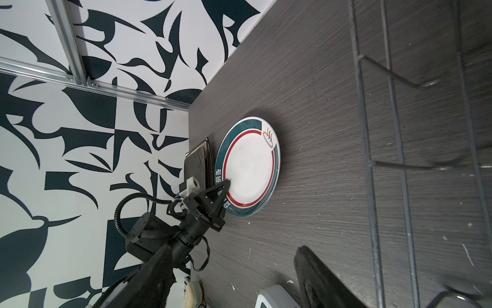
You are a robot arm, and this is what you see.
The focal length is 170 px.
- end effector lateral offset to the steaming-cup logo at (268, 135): right by 7.0 centimeters
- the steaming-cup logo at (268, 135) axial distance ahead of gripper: 25.9 centimeters
